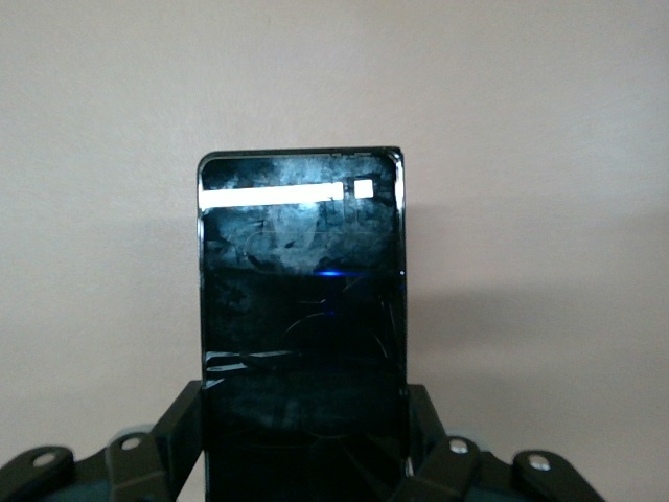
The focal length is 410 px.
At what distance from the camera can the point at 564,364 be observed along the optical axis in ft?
0.763

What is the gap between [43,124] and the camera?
22.4cm

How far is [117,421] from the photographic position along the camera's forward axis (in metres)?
0.230

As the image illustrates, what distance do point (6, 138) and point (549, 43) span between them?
30.9cm

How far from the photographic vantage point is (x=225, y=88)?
0.737ft

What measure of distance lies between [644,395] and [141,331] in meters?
0.293

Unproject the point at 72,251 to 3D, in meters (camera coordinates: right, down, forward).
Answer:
(-0.149, -0.001, 0.227)

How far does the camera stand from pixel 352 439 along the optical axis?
5.50 inches

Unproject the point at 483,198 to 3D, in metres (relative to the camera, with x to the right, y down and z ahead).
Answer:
(0.083, -0.031, 0.229)

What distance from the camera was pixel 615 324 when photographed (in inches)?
9.14

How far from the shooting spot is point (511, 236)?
0.230m

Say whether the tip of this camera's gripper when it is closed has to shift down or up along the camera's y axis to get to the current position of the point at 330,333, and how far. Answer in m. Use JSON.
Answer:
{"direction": "up", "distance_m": 0.032}

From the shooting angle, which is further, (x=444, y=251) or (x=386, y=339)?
(x=444, y=251)

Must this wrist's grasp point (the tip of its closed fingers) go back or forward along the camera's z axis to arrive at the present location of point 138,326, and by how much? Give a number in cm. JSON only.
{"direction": "forward", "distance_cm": 6.5}

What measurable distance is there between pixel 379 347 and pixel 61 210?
0.199 meters

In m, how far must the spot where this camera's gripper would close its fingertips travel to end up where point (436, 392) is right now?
0.098

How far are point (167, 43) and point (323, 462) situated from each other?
0.741 feet

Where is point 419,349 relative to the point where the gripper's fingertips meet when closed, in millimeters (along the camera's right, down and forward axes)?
(58, -4, 67)

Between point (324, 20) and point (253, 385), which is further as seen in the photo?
point (324, 20)

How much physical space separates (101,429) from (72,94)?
19.0cm

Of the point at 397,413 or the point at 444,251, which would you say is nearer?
the point at 397,413

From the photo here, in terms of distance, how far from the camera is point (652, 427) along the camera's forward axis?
234mm

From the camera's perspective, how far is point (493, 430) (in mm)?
233

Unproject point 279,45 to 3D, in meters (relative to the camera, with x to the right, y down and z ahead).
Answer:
(-0.032, -0.116, 0.224)

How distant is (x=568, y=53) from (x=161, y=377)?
29.5 cm
